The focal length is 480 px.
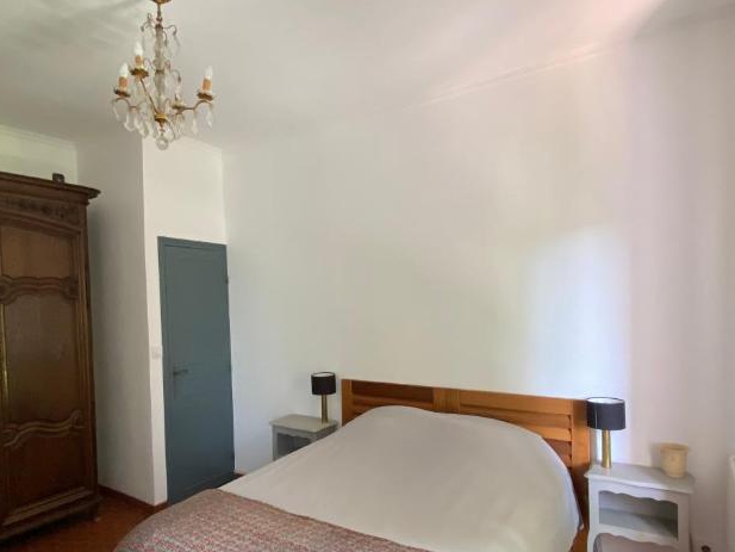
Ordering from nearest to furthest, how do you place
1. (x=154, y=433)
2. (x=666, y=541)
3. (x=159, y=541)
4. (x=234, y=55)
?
(x=159, y=541) → (x=666, y=541) → (x=234, y=55) → (x=154, y=433)

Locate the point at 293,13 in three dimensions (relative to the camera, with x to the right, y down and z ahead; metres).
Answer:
(-0.32, -1.09, 2.15)

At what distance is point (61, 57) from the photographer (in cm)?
242

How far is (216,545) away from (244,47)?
7.17 ft

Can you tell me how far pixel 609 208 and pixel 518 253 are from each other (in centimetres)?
49

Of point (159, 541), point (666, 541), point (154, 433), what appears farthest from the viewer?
point (154, 433)

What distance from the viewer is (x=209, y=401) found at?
3.69 m

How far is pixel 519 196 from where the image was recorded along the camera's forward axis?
281cm

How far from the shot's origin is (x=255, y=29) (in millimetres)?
2255

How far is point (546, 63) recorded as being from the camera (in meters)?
2.75

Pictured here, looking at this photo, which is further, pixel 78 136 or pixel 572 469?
pixel 78 136

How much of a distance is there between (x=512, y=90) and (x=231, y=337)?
2.70 meters

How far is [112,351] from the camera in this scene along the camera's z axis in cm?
352

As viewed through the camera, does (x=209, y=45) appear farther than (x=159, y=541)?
Yes

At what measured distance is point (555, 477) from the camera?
7.41 ft

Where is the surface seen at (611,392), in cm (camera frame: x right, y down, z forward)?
(126, 62, 252)

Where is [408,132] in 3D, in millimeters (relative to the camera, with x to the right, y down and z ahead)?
(248, -889, 3208)

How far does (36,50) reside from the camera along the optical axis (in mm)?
2344

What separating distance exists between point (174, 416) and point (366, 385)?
144 cm

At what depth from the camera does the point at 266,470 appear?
89.9 inches

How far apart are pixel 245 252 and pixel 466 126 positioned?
192 cm

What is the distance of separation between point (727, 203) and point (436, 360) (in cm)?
164

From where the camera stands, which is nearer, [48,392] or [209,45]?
[209,45]
